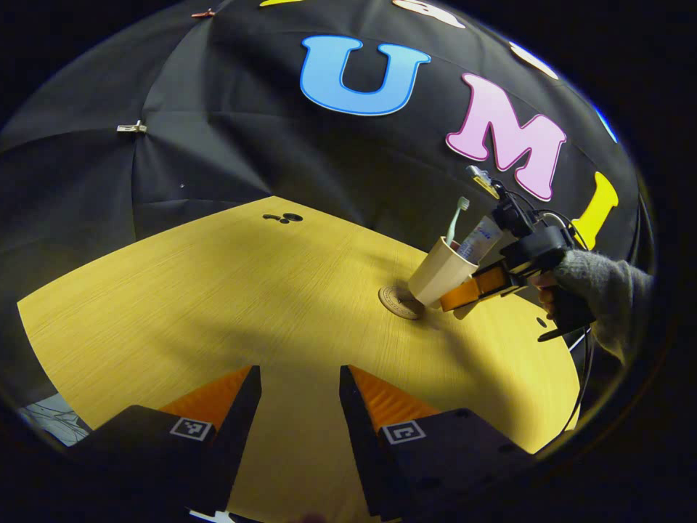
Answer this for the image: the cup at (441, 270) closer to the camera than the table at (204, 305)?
No.
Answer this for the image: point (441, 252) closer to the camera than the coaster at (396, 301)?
Yes.
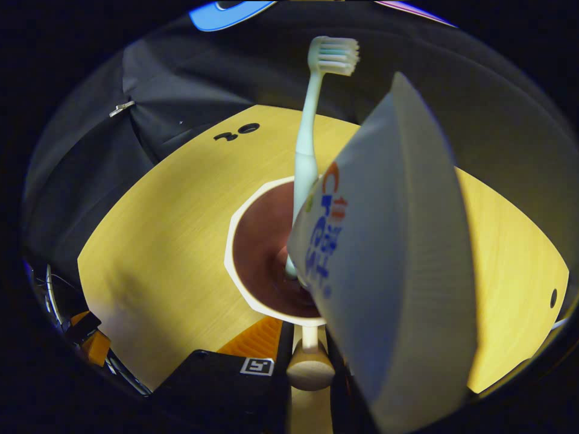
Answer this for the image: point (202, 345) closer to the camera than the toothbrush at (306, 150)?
No.
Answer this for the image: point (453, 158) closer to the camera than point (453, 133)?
No.
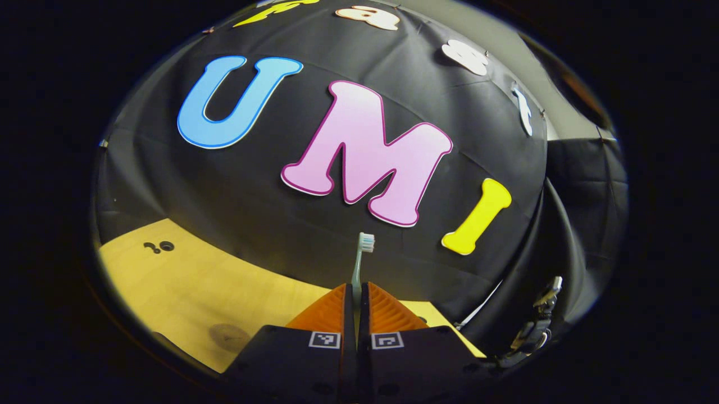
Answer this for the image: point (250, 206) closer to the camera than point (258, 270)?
Yes.
